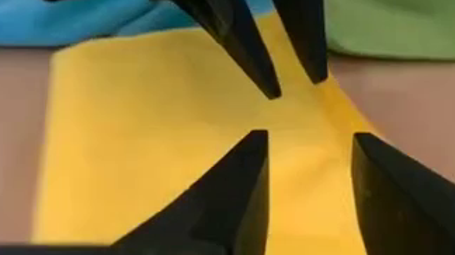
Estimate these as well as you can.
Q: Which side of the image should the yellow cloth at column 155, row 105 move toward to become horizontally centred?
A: Right
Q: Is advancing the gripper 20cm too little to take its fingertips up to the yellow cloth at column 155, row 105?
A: Nope
